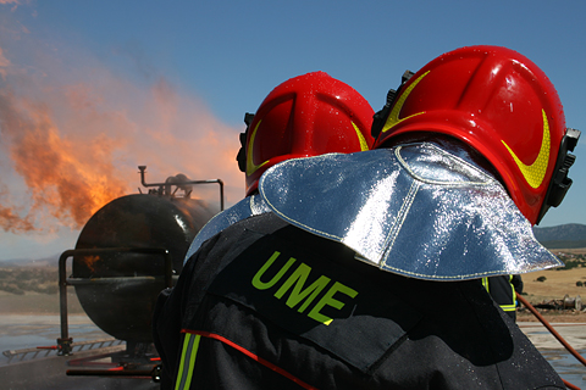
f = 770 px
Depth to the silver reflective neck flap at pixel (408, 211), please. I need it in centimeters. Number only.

87.7

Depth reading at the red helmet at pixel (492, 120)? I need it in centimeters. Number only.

111.1

